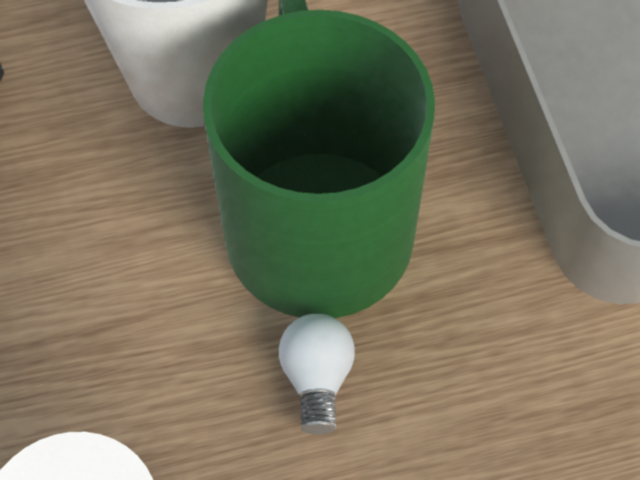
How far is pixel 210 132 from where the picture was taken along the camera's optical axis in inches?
14.69

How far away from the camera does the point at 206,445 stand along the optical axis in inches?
16.64

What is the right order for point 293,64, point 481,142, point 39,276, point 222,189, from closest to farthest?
1. point 222,189
2. point 293,64
3. point 39,276
4. point 481,142

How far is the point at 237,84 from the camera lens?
1.337 feet

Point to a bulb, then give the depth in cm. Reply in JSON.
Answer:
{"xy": [317, 367], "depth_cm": 41.0}

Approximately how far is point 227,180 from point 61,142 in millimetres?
140

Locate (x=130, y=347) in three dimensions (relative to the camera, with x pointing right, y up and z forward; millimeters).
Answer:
(-78, -44, 442)

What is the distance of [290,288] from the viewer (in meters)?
0.425

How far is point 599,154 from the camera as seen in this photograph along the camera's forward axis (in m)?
0.481

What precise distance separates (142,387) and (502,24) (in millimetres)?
215

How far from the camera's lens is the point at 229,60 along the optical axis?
39.1 cm

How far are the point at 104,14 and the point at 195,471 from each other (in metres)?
0.180

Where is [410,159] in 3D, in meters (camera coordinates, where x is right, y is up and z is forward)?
(0.031, 0.027, 0.368)

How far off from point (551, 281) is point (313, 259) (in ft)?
0.379

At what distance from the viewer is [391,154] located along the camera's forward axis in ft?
1.485

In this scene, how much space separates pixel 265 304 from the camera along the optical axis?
1.479ft

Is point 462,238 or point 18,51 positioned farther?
point 18,51
